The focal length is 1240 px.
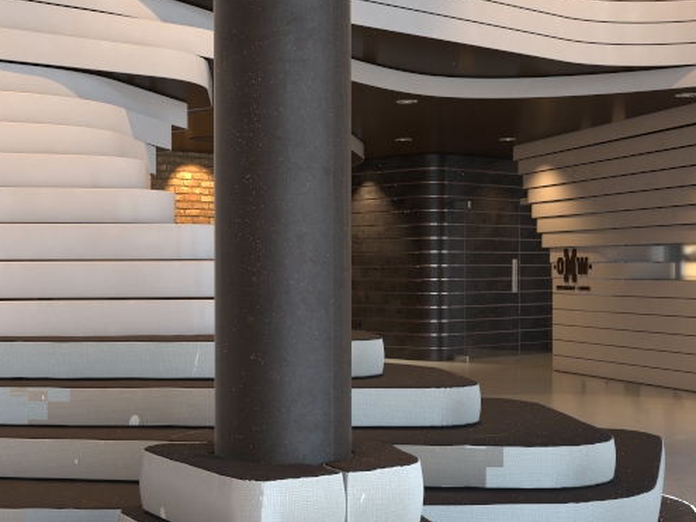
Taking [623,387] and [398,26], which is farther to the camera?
[623,387]

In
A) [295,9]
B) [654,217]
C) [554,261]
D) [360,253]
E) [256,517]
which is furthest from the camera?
[360,253]

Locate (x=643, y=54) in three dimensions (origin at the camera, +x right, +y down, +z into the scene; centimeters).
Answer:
(242, -171, 1069)

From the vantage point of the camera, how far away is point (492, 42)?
381 inches

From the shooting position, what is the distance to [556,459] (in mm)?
4802

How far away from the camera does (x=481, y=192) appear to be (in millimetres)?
16202

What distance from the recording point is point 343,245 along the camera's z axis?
3.34 m

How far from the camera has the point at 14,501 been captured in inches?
173

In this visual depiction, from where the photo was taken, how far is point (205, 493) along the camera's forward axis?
3103 mm

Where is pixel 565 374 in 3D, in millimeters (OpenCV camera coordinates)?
(2432, 1292, 14403)

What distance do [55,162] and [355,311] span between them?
443 inches

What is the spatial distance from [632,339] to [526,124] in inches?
99.2

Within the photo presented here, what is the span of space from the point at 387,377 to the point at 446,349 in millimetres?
10965

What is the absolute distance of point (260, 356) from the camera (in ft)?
10.6

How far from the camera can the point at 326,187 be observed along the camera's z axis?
10.8 ft

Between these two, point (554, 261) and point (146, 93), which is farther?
point (554, 261)

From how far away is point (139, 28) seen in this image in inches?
285

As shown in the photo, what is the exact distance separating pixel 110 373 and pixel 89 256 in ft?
2.43

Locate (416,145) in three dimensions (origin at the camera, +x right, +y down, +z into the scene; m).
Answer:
(0.82, -1.40, 15.39)

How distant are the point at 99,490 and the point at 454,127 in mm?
9320

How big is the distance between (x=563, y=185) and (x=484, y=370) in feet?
7.67

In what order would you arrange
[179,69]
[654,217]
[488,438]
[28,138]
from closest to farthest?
1. [488,438]
2. [28,138]
3. [179,69]
4. [654,217]

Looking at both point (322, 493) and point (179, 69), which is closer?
point (322, 493)
